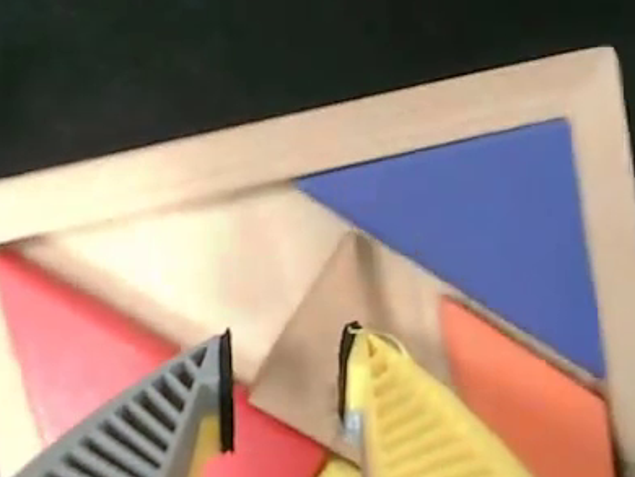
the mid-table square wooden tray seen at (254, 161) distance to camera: 135mm.
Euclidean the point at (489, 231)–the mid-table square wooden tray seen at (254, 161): 45mm.
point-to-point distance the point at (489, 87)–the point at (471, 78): 4mm.
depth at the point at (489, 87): 135mm.
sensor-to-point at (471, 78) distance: 135mm.
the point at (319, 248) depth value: 140mm.
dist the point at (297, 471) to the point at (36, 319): 58mm.
